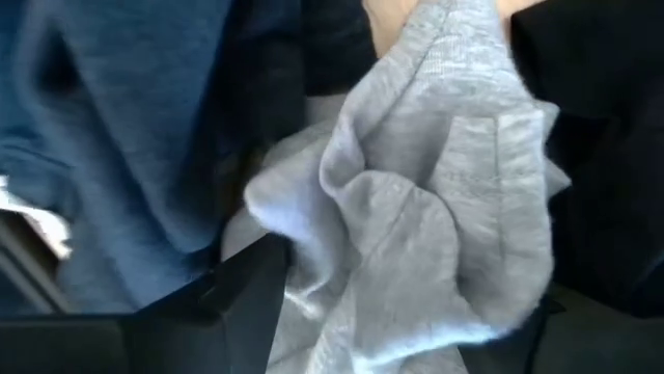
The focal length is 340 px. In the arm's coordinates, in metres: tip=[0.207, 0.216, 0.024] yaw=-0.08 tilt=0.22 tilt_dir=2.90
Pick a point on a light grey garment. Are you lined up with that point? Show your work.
Light grey garment: at (415, 209)
Going straight down, the gripper lands at: (364, 245)
Error right in the picture ~ 0.014 m
Error up in the picture ~ 0.022 m
Picture right, in the arm's axes = (cos(yaw), sin(yaw)) = (cos(-0.08), sin(-0.08)) = (0.997, -0.080)
Picture up, in the arm's axes = (-sin(yaw), cos(yaw)) = (0.080, 0.997)
Move = error right * picture right + error up * picture up = 0.014 * (0.997, -0.080) + 0.022 * (0.080, 0.997) = (0.016, 0.021) m
New position = tip + move = (0.207, 0.216) + (0.016, 0.021) = (0.223, 0.237) m
Distance to move = sqrt(0.016**2 + 0.021**2) = 0.026 m
Lined up (within 0.02 m)? 0.026 >= 0.02, so no
